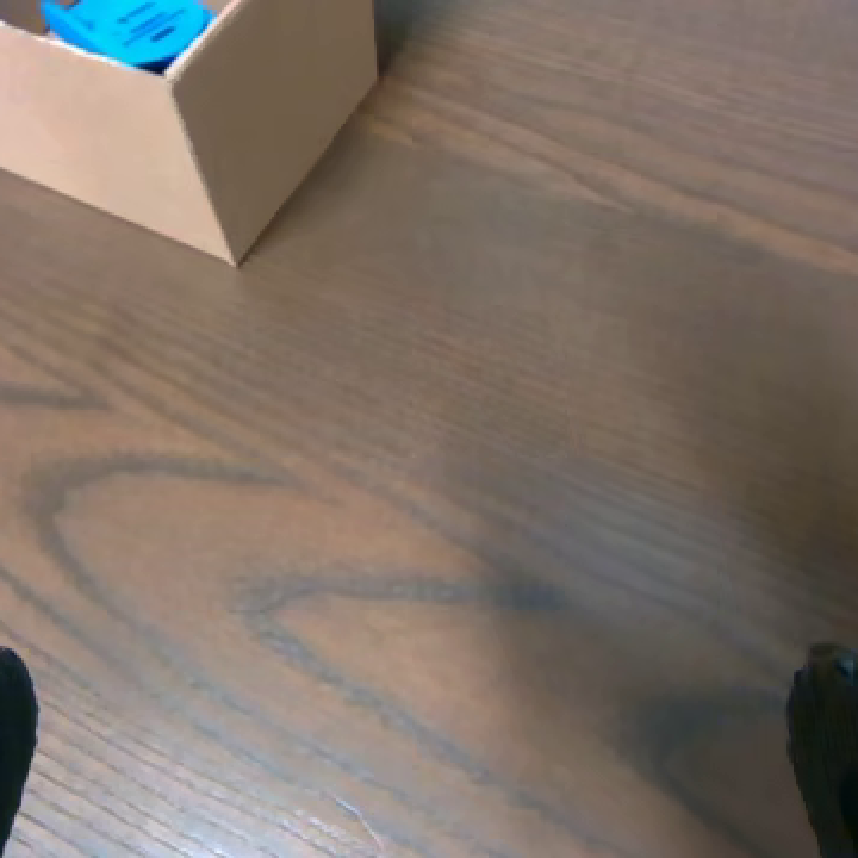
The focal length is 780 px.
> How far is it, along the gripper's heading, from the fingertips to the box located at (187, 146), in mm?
223 mm
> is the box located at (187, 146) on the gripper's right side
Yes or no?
no
